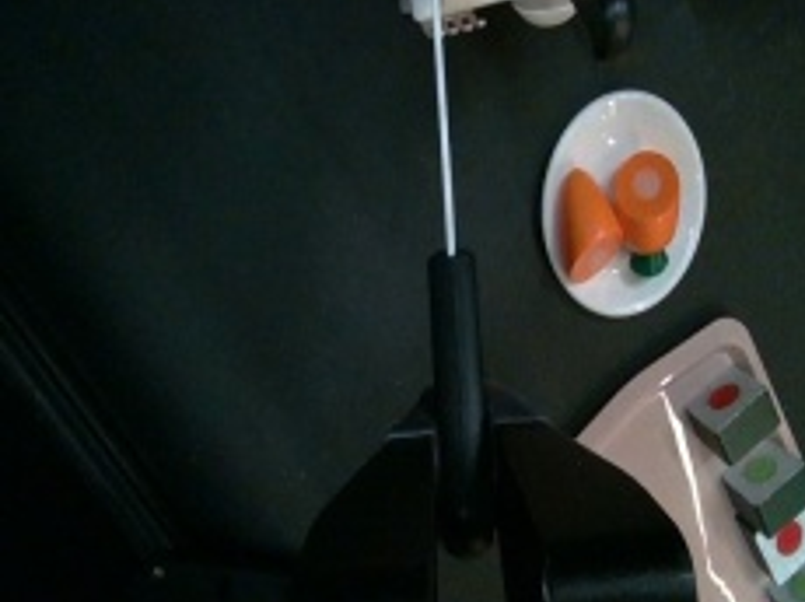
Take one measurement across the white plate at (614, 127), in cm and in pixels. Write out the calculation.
Real size ≈ 9.5 cm
Edge pixels: (544, 204), (705, 204)
Size in the image = 705 - 544 = 161 px
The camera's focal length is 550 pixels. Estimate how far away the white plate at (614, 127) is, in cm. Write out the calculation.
Distance from the camera = focal length × real size / size in the image = 550 × 9.5 / 161 = 32.5 cm
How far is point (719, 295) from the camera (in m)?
0.33
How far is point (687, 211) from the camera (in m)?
0.32
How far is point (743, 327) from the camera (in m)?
0.33
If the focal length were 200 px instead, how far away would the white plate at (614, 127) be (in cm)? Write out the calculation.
Distance from the camera = focal length × real size / size in the image = 200 × 9.5 / 161 = 11.8 cm
